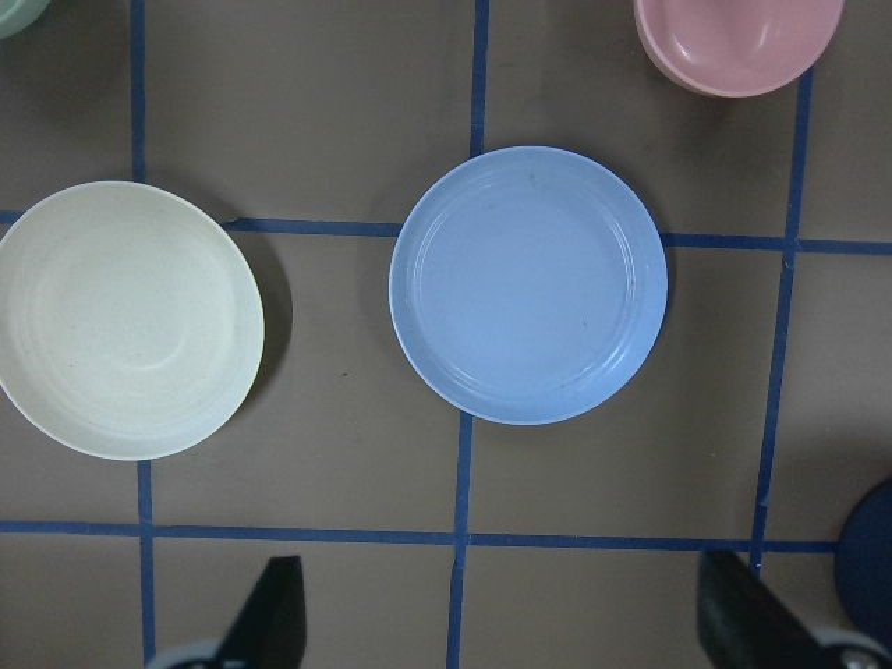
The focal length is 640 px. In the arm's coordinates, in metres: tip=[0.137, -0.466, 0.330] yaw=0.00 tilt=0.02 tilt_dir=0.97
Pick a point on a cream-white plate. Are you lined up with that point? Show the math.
Cream-white plate: at (131, 312)
Where the gripper would land: (460, 379)
Offset right in the picture ≈ -0.245 m
Offset up in the picture ≈ 0.055 m
Picture right, in the arm's axes = (cos(yaw), sin(yaw)) = (cos(0.00), sin(0.00)) = (1.000, 0.000)
Picture up, in the arm's axes = (-sin(yaw), cos(yaw)) = (0.000, 1.000)
Move = offset right · picture right + offset up · picture up = -0.245 · (1.000, 0.000) + 0.055 · (0.000, 1.000) = (-0.245, 0.055) m
New position = tip + move = (0.137, -0.466) + (-0.245, 0.055) = (-0.108, -0.411) m
Distance to move = √((-0.245)² + 0.055²) = 0.251 m
Lined up (within 0.02 m)? 0.251 ≥ 0.02, so no
